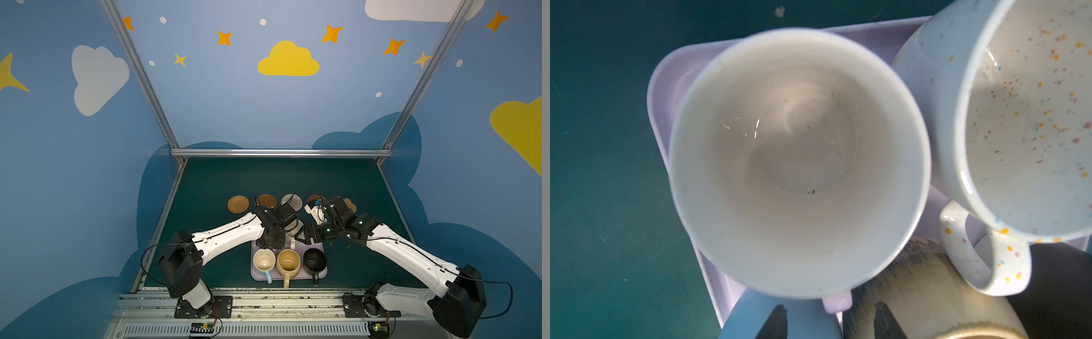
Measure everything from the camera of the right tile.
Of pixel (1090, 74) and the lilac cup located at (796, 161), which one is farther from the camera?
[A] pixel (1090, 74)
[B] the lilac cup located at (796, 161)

[B] the lilac cup located at (796, 161)

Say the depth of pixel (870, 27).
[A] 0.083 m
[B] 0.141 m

[B] 0.141 m

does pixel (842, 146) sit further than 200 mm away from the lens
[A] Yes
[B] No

[B] No

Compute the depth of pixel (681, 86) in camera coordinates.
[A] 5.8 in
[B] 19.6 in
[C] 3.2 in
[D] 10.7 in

[A] 5.8 in

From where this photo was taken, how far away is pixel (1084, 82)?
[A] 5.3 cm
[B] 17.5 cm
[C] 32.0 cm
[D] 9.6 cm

[D] 9.6 cm

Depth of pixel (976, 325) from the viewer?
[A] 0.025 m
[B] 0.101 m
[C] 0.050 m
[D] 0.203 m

[B] 0.101 m

